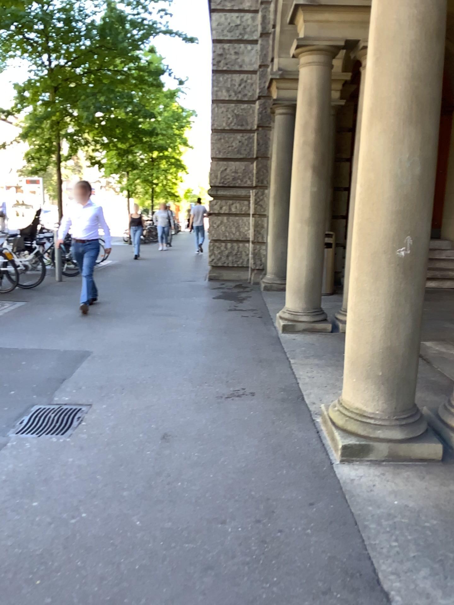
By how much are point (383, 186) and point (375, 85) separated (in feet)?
1.71

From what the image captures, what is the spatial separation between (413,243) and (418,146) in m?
0.50

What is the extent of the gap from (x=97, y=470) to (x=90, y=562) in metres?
0.75

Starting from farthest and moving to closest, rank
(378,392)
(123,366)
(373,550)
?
(123,366) → (378,392) → (373,550)

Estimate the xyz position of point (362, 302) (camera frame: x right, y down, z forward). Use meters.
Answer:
(0.75, 0.01, 2.80)

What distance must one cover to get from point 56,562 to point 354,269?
2.02 m

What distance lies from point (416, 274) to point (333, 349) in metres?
2.30

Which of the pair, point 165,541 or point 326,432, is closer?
point 165,541

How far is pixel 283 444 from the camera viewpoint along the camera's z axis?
3000 mm

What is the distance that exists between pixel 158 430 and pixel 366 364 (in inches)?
54.9

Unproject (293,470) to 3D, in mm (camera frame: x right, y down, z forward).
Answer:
(355, 923, 2701)

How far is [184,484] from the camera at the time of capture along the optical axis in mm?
2582

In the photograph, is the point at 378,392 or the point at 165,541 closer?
the point at 165,541

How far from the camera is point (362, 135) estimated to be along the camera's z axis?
8.84 feet

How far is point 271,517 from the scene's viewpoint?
7.52 feet

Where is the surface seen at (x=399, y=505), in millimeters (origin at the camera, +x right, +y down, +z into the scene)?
(818, 978, 2367)

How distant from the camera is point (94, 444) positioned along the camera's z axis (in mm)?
3041

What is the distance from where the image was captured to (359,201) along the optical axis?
2.71 metres

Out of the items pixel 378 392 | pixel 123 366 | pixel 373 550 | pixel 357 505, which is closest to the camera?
pixel 373 550

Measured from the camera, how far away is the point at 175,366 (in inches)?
179

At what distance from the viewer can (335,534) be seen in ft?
7.12

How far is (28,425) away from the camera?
328cm

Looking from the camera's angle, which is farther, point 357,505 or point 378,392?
point 378,392
